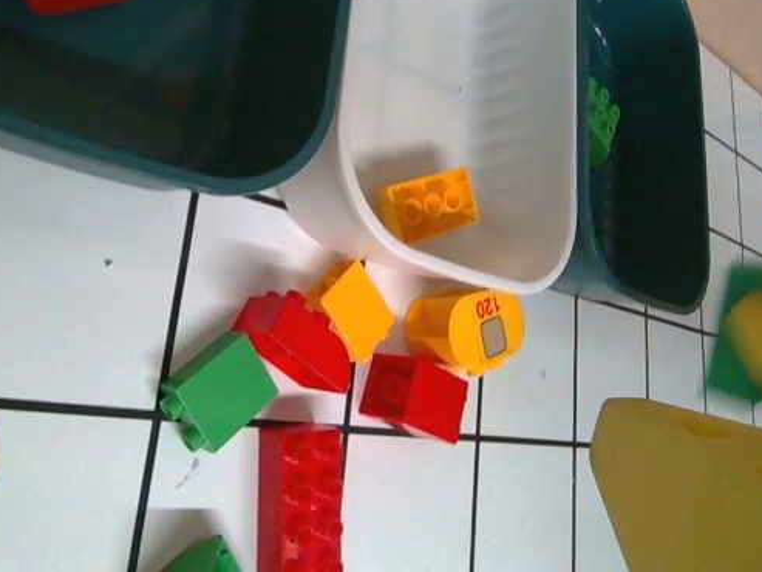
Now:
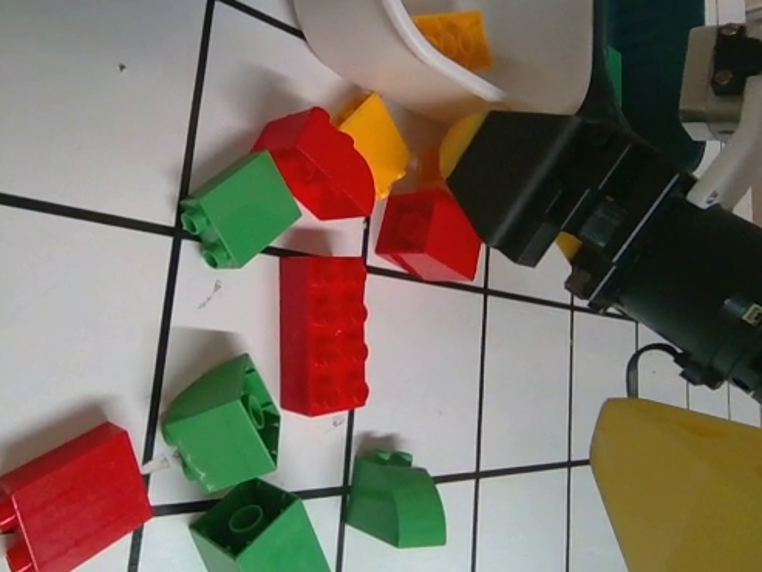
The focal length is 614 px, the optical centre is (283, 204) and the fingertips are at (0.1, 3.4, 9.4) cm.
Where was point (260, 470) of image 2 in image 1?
out of view
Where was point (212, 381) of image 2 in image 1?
[184, 564]
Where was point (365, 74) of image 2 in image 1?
[346, 245]
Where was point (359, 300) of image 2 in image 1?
[333, 476]
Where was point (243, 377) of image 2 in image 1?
[216, 560]
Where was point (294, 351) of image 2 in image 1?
[269, 529]
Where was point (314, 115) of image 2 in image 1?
[289, 299]
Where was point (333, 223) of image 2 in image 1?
[314, 390]
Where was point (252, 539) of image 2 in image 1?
out of view
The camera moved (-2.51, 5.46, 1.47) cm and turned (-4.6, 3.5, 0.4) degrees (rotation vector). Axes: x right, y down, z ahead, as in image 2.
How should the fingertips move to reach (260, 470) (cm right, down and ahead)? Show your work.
Same point in image 1: out of view, so can't triangulate
Depth ≈ 21.3 cm
Right of the camera = (x - centre x) × depth / focal length = (260 - 283) × 21.3 / 614 = -0.8 cm
Down from the camera = (y - centre y) × depth / focal length = (470 - 204) × 21.3 / 614 = 9.2 cm
From the fingertips = (right, down, depth) - fingertips = (-0.8, 9.2, 21.3) - (0.1, 3.4, 9.4) = (-0.9, 5.8, 11.9) cm
If I closed now, would that point be between the fingertips? no
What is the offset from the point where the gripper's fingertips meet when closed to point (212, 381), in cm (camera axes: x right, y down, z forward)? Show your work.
Same point in image 1: (184, 564)
Lens distortion: small
With the camera's turn undone = (184, 564) rotated by (4.6, -3.5, -0.4) degrees = (152, 505)
Disparity in y = 505 - 381 = 124 px
Pixels from centre = 505 - 204 = 301 px
Depth = (focal length × move down - pixels from centre × move ahead) / disparity = (614 × 5.46 - 301 × 1.47) / 124 = (3352.44 - 442.47) / 124 = 2909.97 / 124 = 23.5 cm
Right of the camera = (x - centre x) × depth / focal length = (212 - 283) × 23.5 / 614 = -2.7 cm
Down from the camera = (y - centre y) × depth / focal length = (381 - 204) × 23.5 / 614 = 6.8 cm
From the fingertips = (right, down, depth) - fingertips = (-2.7, 6.8, 23.5) - (0.1, 3.4, 9.4) = (-2.8, 3.4, 14.1) cm
If I closed now, would that point be between the fingertips? no
